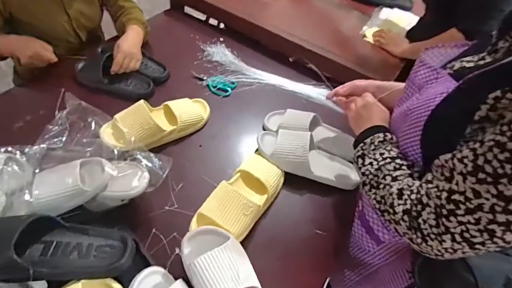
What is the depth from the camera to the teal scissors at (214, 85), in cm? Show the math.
Edge pixels: (191, 71), (233, 89)
Actual size parallel to the image plane ≈ 14.5 cm
Apparent size = √((233 − 191)² + (89 − 71)²) = 46 px
Focal length ≈ 290 px
Distance from the camera = focal length × actual size ÷ apparent size = 290 × 14.5 ÷ 46 = 91.4 cm
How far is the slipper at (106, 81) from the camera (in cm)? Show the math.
Edge pixels: (77, 63), (154, 90)
Actual size parallel to the image plane ≈ 24.7 cm
Apparent size = √((154 − 77)² + (90 − 63)²) = 82 px
Distance from the camera = focal length × actual size ÷ apparent size = 290 × 24.7 ÷ 82 = 87.4 cm
